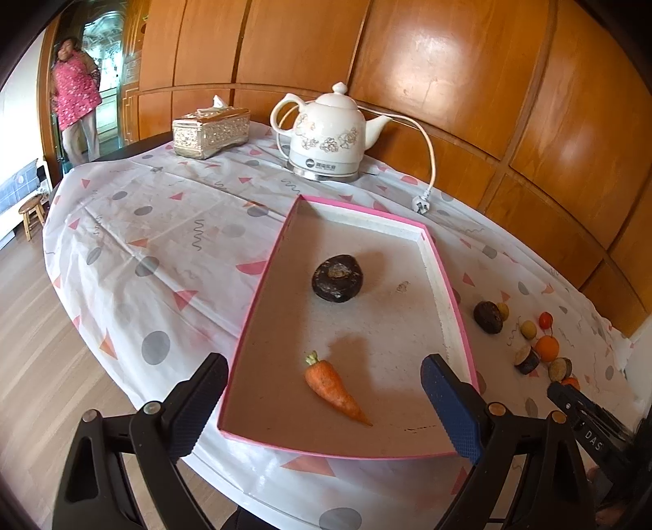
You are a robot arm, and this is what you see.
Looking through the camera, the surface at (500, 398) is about 7.7 inches away.
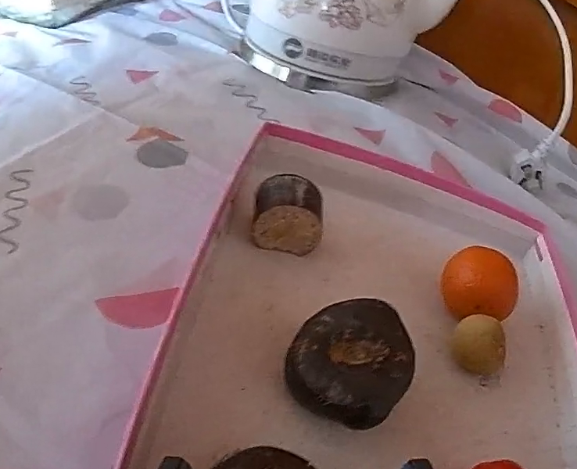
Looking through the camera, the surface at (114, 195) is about 9.6 inches away.
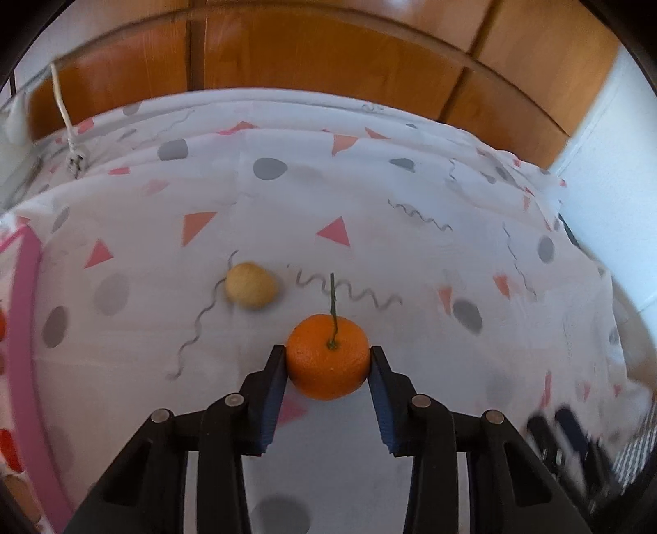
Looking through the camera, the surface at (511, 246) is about 8.4 inches away.
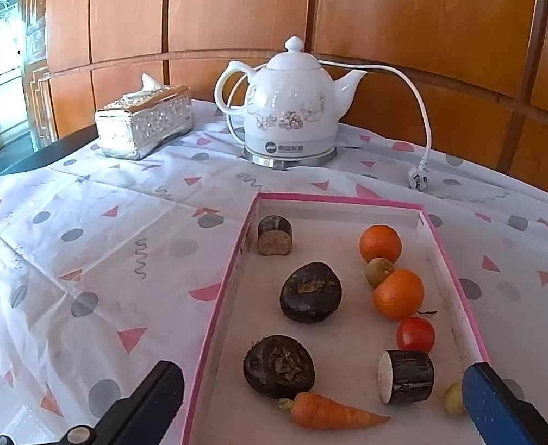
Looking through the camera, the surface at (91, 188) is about 18.7 inches away.
